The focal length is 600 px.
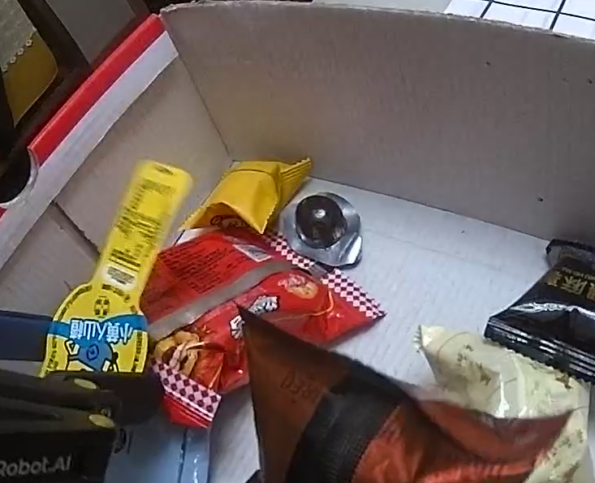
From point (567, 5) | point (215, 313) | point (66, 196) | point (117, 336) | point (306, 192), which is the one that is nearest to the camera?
point (117, 336)

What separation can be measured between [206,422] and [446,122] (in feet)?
0.49

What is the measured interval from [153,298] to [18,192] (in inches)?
3.08

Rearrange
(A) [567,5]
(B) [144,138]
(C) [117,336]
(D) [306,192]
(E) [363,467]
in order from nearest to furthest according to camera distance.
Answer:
(E) [363,467], (C) [117,336], (B) [144,138], (D) [306,192], (A) [567,5]

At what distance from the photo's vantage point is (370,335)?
257 millimetres

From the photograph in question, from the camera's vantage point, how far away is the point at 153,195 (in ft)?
0.74

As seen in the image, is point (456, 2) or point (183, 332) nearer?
point (183, 332)

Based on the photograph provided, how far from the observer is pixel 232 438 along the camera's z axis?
0.811 ft

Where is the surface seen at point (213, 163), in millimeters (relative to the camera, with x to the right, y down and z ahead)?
(-47, -45, 339)

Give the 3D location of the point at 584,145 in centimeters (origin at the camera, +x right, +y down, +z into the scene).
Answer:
(10.4, -3.9, 20.4)

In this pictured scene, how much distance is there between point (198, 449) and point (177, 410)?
2.6 cm

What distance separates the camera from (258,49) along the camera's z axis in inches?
10.50

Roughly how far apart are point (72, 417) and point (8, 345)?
0.09m

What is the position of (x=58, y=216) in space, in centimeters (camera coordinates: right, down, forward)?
(-10.7, -1.4, 25.8)

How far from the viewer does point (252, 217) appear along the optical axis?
0.29 metres

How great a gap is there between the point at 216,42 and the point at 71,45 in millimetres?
1750

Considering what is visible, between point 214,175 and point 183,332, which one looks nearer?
point 183,332

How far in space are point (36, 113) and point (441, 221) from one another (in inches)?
68.31

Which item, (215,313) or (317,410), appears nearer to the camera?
(317,410)

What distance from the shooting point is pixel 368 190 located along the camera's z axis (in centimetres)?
30.5

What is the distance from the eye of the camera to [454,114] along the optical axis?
0.23 meters

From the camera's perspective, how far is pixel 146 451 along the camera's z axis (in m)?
0.23

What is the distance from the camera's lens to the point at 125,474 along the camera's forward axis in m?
0.23
